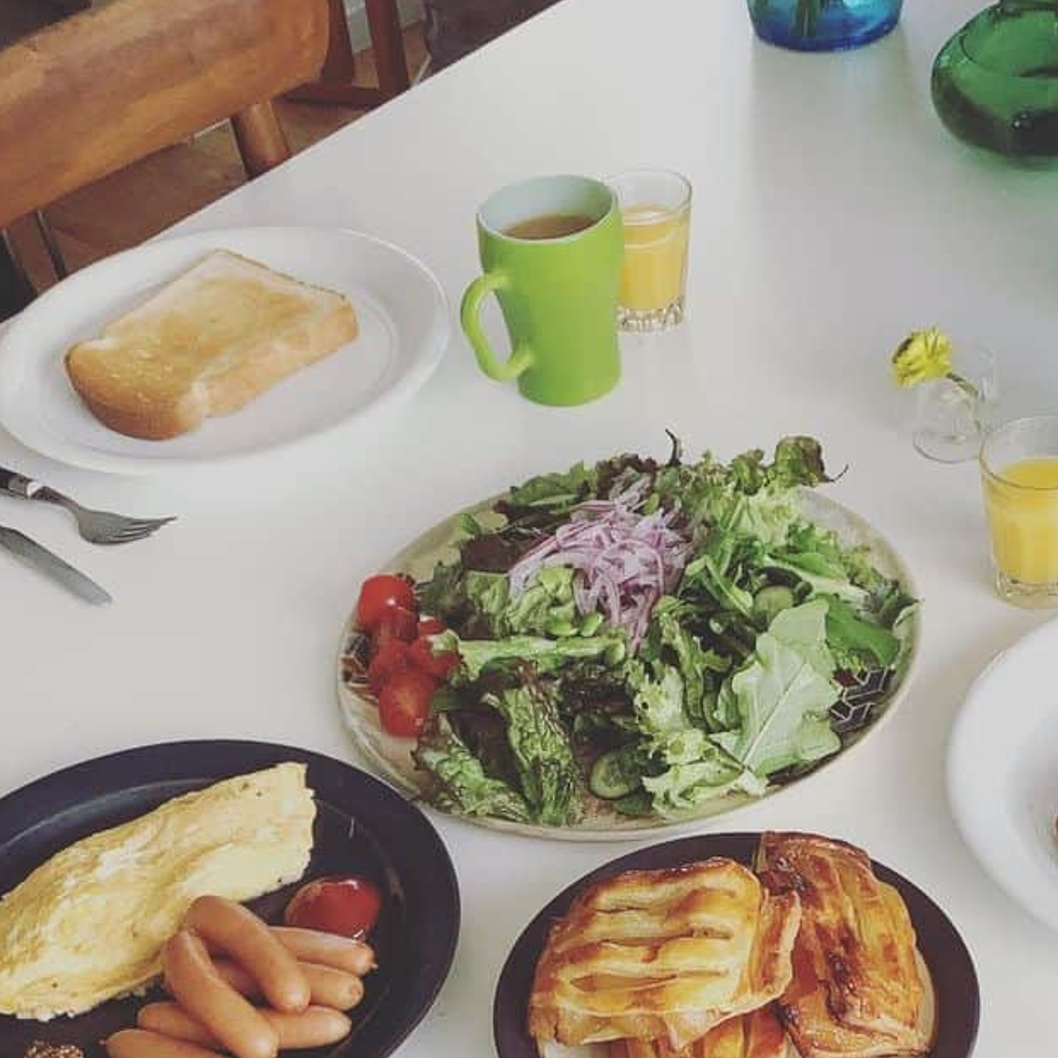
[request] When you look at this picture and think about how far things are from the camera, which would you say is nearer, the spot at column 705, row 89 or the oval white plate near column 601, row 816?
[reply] the oval white plate near column 601, row 816
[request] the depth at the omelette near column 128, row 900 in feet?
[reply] roughly 4.0 ft
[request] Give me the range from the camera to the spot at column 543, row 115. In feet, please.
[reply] roughly 5.9 ft
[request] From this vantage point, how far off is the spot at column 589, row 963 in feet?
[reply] roughly 3.7 ft
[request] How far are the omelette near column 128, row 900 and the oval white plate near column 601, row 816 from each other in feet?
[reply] roughly 0.7 ft
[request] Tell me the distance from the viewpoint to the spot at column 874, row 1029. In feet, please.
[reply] roughly 3.7 ft
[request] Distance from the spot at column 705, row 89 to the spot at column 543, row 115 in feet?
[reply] roughly 0.3 ft
